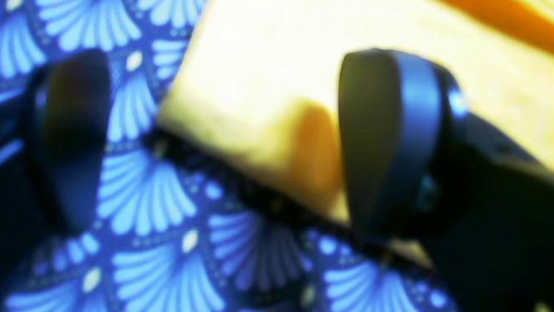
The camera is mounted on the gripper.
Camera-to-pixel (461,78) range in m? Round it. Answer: about 0.16 metres
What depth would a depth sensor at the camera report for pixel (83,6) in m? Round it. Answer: about 0.13 metres
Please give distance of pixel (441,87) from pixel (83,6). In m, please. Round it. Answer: about 0.10 metres
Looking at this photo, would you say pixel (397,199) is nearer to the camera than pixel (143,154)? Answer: yes
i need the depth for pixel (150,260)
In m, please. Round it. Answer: about 0.13 metres
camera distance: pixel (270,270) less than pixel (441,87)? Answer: no
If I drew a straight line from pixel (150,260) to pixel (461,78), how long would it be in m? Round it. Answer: about 0.12 metres
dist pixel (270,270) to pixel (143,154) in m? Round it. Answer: about 0.05 metres
